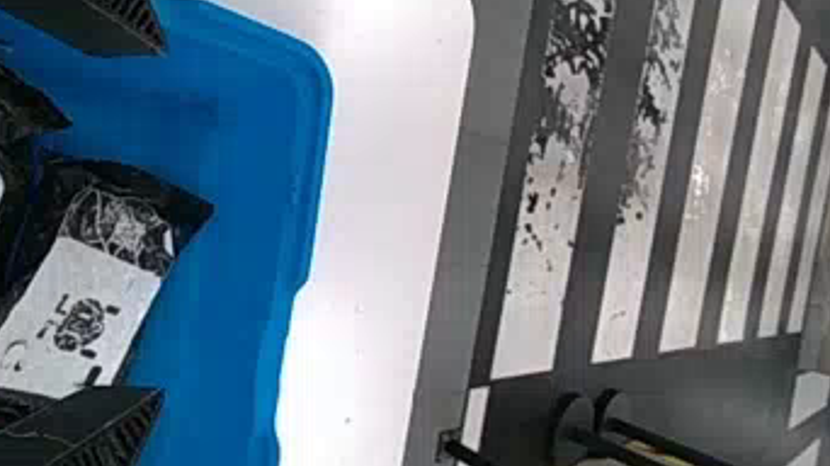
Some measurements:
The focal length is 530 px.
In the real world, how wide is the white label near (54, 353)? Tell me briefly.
2.2 in or so.
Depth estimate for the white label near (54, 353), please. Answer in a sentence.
The white label near (54, 353) sits about 8.8 in away.
